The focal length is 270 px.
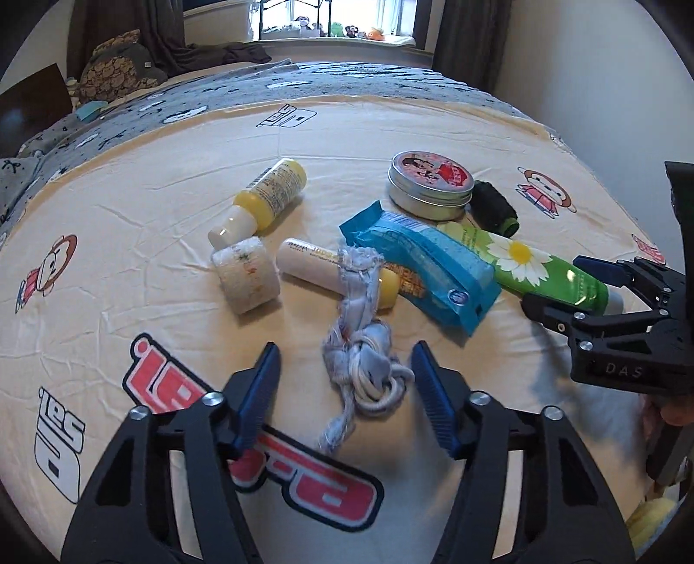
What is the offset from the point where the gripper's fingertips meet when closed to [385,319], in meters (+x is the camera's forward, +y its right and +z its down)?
(0.007, 0.020, -0.014)

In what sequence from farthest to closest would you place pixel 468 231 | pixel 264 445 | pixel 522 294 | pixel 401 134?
pixel 401 134
pixel 468 231
pixel 522 294
pixel 264 445

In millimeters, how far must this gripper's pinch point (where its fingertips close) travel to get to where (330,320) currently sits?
17

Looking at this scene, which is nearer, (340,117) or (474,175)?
(474,175)

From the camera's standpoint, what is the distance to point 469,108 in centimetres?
41.0

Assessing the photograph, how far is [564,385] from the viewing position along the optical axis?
11.1 centimetres

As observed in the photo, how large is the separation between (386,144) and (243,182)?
160mm

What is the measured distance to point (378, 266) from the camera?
0.126 metres

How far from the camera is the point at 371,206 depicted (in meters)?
0.168

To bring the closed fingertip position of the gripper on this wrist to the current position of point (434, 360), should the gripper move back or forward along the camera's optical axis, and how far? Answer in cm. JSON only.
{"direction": "back", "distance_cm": 3.0}

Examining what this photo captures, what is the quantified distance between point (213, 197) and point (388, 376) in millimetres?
193

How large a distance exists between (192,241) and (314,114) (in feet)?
0.856

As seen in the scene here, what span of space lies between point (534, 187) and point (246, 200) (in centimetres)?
31.5

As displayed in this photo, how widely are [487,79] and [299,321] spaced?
5.943ft

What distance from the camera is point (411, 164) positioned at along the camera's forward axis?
19.0cm

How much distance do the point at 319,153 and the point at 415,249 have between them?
16.7 centimetres

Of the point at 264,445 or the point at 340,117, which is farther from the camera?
the point at 340,117

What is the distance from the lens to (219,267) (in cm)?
11.1

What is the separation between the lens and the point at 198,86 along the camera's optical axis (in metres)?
0.555

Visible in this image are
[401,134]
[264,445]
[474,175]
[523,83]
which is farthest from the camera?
[523,83]

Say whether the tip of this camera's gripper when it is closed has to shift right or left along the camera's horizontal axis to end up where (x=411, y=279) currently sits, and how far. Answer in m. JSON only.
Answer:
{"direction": "right", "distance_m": 0.034}

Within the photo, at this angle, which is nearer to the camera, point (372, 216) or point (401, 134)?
point (372, 216)

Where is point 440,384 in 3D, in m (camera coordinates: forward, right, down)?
(0.085, 0.032, 0.037)

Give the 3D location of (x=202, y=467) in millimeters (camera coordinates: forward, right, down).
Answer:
(46, -35, 46)

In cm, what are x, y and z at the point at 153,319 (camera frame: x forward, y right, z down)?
(12.4, -11.2, 2.3)

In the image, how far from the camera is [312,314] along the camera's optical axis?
0.444 ft

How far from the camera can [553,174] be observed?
29.5 centimetres
